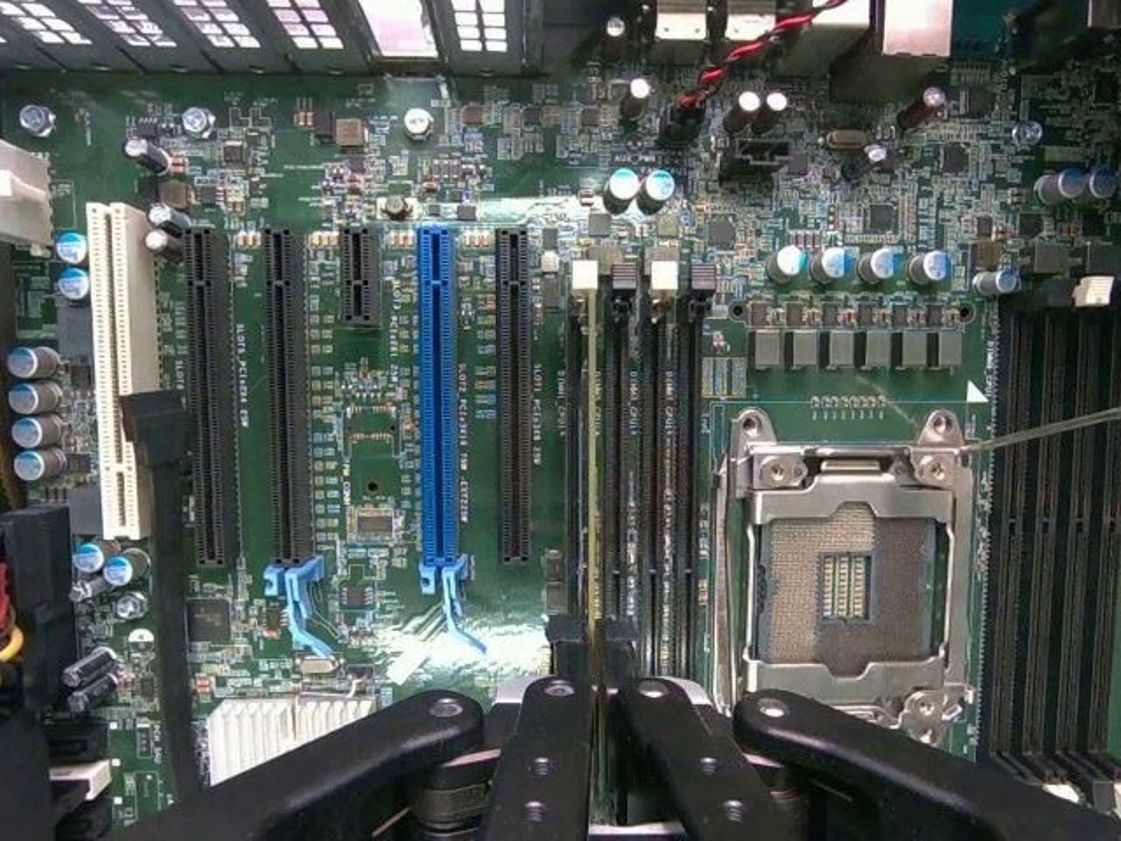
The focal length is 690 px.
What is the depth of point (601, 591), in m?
0.20
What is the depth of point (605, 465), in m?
0.20
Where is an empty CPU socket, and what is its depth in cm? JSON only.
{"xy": [845, 579], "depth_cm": 19.9}
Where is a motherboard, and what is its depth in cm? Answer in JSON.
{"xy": [384, 526], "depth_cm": 19.5}
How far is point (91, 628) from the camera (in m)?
0.19
